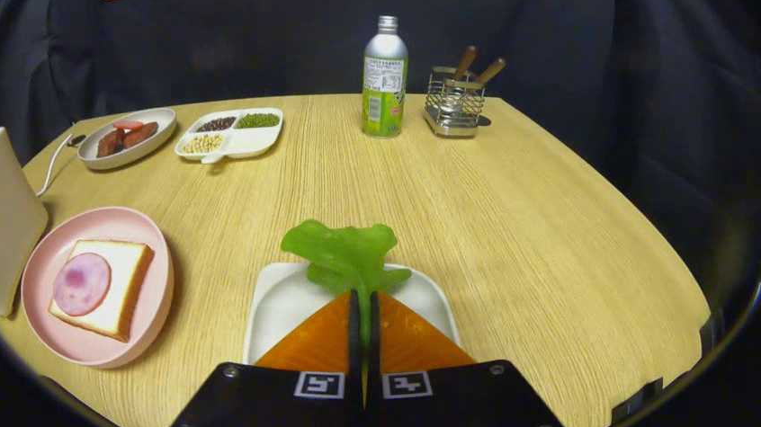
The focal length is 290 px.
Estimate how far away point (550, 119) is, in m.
0.72
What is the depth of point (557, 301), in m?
0.19
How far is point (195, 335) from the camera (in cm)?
16.5
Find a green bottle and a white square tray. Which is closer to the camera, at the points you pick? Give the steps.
Green bottle: pixel (384, 81), depth ≈ 40.9 cm
White square tray: pixel (286, 298), depth ≈ 20.3 cm
Compare the depths: 20.3 < 40.9
Answer: white square tray
